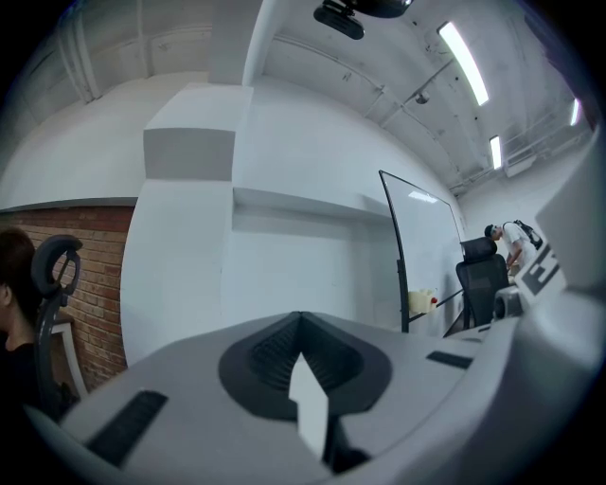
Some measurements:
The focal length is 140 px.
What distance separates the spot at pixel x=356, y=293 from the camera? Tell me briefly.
Measured from the camera, the spot at pixel x=356, y=293 is 0.858 m away.
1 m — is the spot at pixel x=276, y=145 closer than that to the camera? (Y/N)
Y.
